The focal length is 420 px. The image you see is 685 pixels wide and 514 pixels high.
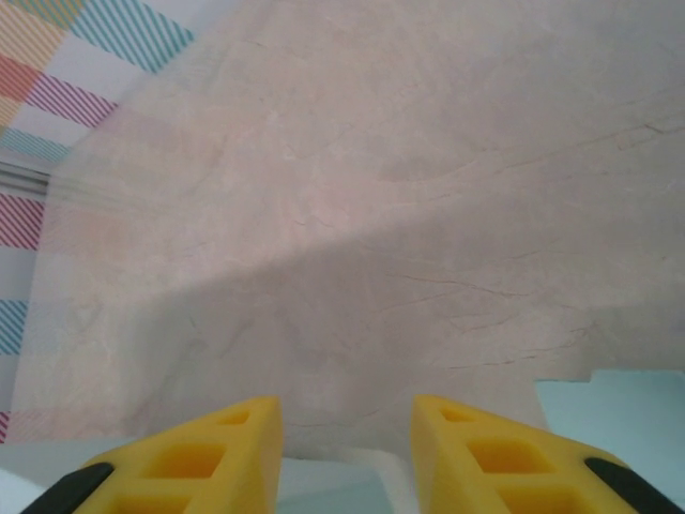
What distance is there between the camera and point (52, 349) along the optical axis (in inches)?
20.52

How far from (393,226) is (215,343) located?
0.498 feet

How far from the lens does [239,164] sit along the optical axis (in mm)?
291

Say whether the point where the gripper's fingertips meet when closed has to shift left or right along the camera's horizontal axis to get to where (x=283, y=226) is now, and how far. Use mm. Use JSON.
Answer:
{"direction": "left", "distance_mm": 33}

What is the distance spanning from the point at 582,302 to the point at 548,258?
1.8 centimetres

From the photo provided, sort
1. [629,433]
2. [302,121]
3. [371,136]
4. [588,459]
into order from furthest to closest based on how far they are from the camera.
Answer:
[302,121] > [371,136] > [629,433] > [588,459]

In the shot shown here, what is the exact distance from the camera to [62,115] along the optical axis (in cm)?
52.5

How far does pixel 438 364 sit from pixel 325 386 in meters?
0.063

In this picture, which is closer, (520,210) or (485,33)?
(520,210)

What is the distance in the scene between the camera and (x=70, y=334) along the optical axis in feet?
1.589

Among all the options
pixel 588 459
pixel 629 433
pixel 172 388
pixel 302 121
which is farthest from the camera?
pixel 172 388

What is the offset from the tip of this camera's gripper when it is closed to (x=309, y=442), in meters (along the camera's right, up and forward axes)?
(-0.015, -0.056, 0.113)

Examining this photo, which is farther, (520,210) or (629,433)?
(520,210)

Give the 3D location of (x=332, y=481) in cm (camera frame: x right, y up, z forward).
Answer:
(-0.2, -8.9, 16.6)

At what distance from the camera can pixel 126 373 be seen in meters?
0.362

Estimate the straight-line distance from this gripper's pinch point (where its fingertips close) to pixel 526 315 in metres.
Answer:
0.085

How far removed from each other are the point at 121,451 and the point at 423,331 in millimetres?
127

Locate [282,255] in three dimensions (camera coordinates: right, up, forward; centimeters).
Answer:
(-3.2, 0.2, 24.4)

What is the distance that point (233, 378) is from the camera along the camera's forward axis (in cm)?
25.7

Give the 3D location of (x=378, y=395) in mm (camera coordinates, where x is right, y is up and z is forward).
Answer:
(18, -60, 183)

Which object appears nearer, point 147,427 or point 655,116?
point 655,116

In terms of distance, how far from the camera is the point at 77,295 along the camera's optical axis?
0.489 m

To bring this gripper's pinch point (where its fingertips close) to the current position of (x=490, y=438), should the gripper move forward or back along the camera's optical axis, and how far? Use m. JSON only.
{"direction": "back", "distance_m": 0.023}

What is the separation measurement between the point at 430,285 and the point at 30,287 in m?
0.773

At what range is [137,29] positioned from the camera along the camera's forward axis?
14.87 inches

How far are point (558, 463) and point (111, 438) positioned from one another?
1.281 feet

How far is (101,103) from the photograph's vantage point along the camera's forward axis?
49.5cm
